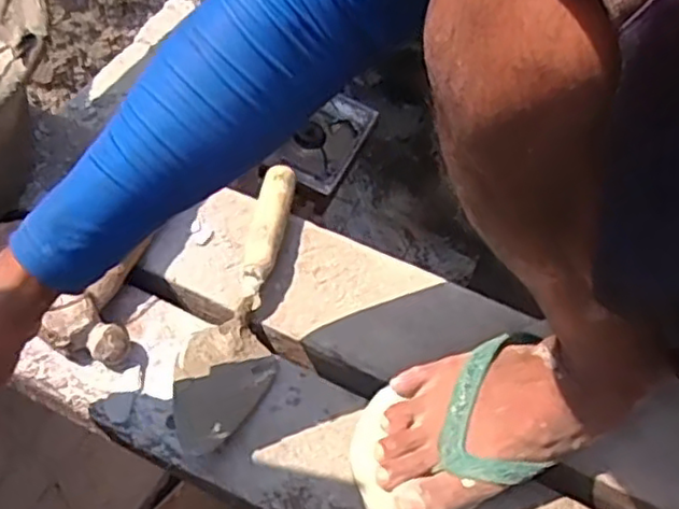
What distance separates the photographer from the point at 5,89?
463 mm

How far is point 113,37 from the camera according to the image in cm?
117.1

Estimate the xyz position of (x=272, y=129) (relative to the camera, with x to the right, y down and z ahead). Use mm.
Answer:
(-41, -71, 396)

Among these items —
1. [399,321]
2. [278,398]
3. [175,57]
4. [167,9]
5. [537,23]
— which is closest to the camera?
[537,23]

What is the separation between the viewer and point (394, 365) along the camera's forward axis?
1.981ft

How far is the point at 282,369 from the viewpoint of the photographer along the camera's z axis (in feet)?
1.904

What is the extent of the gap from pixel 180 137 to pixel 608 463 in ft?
1.368

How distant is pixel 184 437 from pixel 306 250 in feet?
0.684

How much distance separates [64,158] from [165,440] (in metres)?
0.292

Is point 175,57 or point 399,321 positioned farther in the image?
point 399,321

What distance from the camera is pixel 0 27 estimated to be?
0.567 metres

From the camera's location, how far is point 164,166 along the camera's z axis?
0.375 m

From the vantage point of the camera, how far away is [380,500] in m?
0.526

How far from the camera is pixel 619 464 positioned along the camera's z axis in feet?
1.885

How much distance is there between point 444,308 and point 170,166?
33.5 cm

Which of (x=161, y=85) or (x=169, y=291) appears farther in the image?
(x=169, y=291)

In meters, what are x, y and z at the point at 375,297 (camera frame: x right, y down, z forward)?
(0.026, 0.037, 0.630)

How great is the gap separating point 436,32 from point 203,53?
0.152m

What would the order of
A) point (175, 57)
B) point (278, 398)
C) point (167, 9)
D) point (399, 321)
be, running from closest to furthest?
point (175, 57) < point (278, 398) < point (399, 321) < point (167, 9)

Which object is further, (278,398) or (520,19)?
(278,398)

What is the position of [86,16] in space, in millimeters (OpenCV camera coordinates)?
(-444, -414, 1161)

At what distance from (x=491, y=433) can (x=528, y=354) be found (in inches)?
2.72

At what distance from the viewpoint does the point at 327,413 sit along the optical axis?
57.3 centimetres
